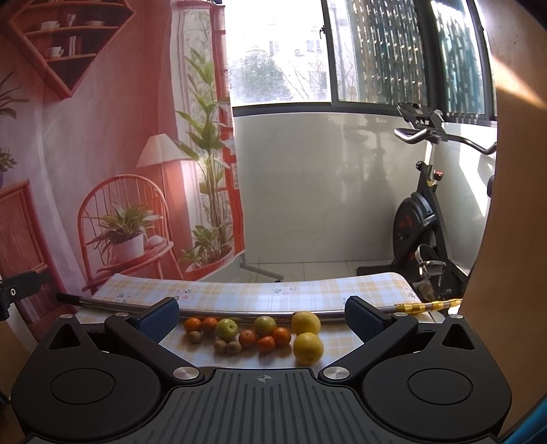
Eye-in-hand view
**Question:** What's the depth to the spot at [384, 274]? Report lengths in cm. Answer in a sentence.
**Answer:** In camera coordinates, the spot at [384, 274] has a depth of 68.4 centimetres.

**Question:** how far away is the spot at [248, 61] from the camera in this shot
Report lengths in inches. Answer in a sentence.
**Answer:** Seen from the camera, the spot at [248, 61] lies at a depth of 52.3 inches.

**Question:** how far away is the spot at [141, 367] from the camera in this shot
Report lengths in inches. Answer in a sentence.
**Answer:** The spot at [141, 367] is at a depth of 2.2 inches.

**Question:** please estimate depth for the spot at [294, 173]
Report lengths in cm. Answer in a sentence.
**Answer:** Measured from the camera, the spot at [294, 173] is 150.1 centimetres away.

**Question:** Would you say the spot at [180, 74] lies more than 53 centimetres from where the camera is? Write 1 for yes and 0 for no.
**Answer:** 1

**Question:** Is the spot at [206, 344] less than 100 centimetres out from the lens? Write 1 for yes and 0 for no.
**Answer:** 1

